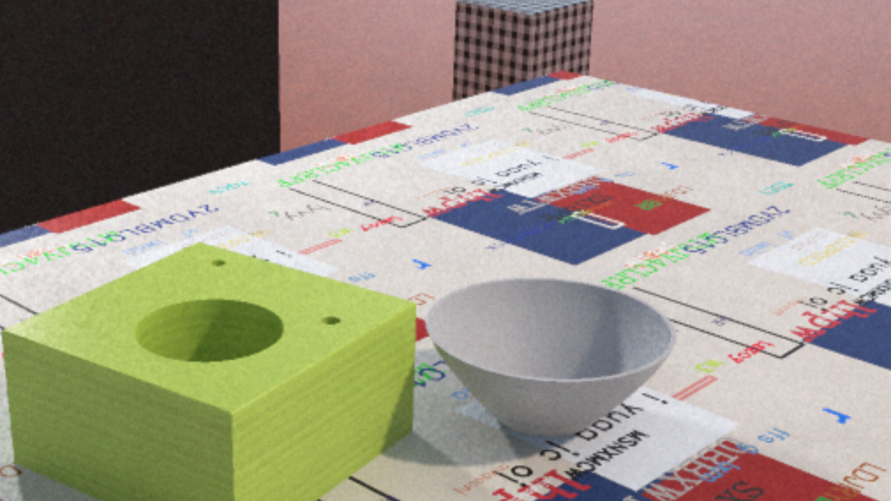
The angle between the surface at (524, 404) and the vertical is 36 deg.
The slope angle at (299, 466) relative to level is 90 deg.
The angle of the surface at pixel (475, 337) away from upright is 37 deg.
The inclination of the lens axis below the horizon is 22 deg.
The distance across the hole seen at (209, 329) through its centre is 4.7 cm.
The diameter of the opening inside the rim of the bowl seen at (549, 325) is 8.1 cm.
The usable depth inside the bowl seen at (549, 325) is 3.1 cm.
